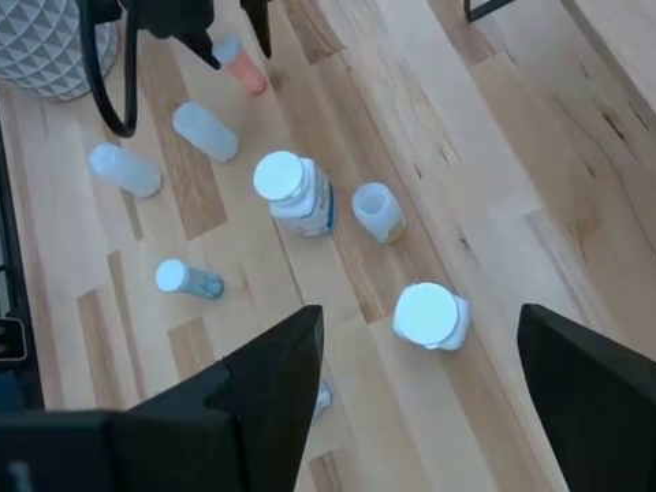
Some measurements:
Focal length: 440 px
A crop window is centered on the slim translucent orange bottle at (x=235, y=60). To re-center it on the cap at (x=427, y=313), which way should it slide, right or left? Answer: right
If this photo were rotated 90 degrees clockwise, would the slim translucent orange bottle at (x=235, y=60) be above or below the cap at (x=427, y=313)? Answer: above
